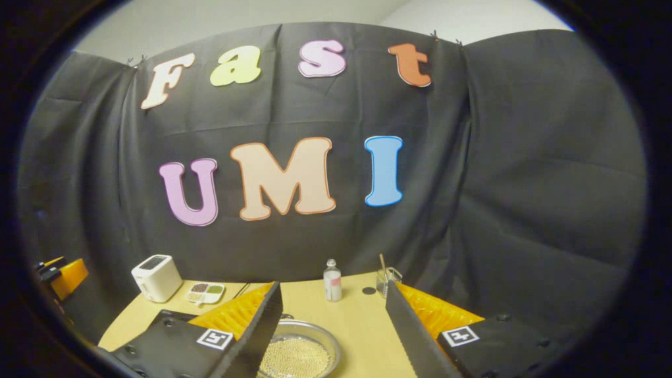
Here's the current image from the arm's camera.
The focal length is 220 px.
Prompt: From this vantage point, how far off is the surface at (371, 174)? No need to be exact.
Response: 89 centimeters

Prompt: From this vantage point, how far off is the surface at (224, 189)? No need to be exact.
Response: 77 centimeters

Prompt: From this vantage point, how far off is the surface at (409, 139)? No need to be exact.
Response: 91 centimeters

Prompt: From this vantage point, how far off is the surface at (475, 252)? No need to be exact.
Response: 87 centimeters

